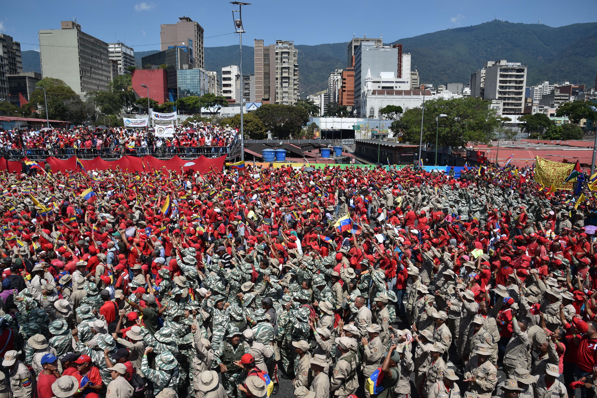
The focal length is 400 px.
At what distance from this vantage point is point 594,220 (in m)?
14.3

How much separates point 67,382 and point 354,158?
29.9 metres

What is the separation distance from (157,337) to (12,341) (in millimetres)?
2557

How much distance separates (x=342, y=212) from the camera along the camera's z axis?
49.3ft

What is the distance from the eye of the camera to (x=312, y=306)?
6773 mm

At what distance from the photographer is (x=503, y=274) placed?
7.79 meters

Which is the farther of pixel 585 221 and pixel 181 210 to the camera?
pixel 585 221

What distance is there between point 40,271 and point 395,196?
12.1 metres

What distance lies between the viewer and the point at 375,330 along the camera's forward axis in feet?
16.6

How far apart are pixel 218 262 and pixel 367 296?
9.81ft

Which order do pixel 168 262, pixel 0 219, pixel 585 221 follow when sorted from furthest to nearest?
pixel 585 221, pixel 0 219, pixel 168 262

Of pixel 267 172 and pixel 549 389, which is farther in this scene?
pixel 267 172

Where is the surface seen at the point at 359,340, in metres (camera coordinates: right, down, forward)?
(0.82, 1.90, 5.36)

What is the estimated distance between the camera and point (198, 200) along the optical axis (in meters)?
12.8

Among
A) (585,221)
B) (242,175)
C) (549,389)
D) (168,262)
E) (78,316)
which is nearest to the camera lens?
(549,389)

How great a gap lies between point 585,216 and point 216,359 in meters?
15.3

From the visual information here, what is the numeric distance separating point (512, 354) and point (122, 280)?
6548 mm

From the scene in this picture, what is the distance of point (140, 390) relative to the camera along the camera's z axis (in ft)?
16.5

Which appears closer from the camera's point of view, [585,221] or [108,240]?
[108,240]

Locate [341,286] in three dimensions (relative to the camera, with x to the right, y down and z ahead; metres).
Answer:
(0.78, 1.57, 7.23)

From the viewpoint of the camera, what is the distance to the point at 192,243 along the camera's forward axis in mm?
9055

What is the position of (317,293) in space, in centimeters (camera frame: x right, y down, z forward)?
(33, 166, 700)

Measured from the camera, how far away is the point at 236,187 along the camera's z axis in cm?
1644
